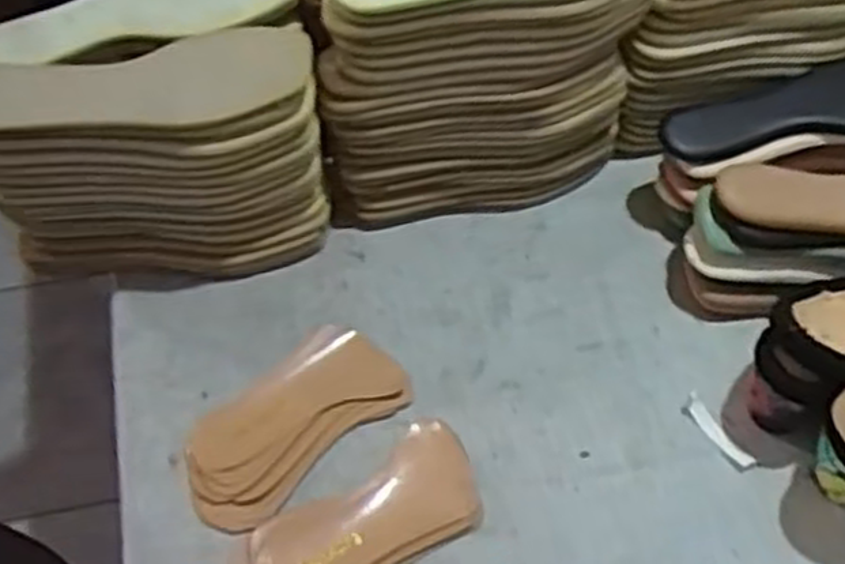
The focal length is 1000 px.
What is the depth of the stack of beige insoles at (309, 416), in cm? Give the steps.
Edges: (194, 510), (386, 352)
Actual size: about 18.1 cm
Apparent size = sqrt((386 - 194)^2 + (510 - 352)^2) = 249 px
Depth = focal length * actual size / apparent size = 1000 * 18.1 / 249 = 72.7 cm
